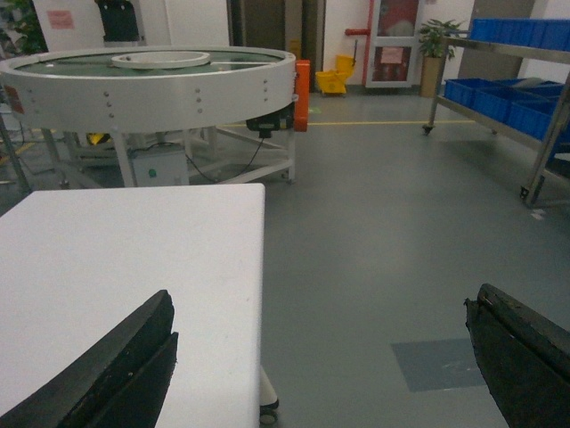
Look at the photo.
### Could you estimate how far the point at x=162, y=308 is from the camera, in inches? A rough figure will do. Say it as you would aloud.
four inches

### What's the depth of the point at x=189, y=390 in this frame, in inches? A rough figure will do. Say it as you would aloud.
fourteen inches

### In this picture, how far from the camera is the point at x=145, y=385, in inches? A rough figure will do. Say it as you would aloud.
three inches

